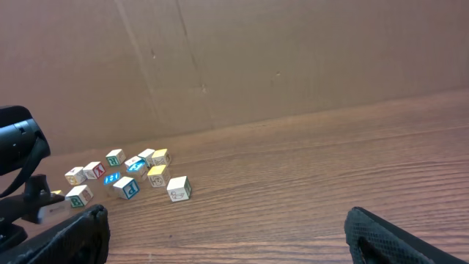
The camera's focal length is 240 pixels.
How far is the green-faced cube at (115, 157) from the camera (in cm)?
56.0
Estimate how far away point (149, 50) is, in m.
0.593
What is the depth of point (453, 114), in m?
0.454
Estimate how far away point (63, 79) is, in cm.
66.6
